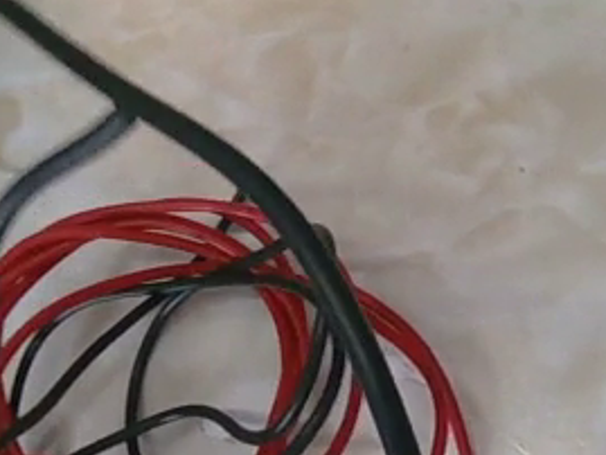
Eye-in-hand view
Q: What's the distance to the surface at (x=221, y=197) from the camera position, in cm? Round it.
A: 25 centimeters
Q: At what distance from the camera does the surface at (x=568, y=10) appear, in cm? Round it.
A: 23 centimeters
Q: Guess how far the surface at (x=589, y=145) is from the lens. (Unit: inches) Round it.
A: 8 inches
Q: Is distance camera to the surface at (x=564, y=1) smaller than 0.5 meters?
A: Yes
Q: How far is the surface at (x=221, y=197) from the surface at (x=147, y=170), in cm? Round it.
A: 3 centimeters
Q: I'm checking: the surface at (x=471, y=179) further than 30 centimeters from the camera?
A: No
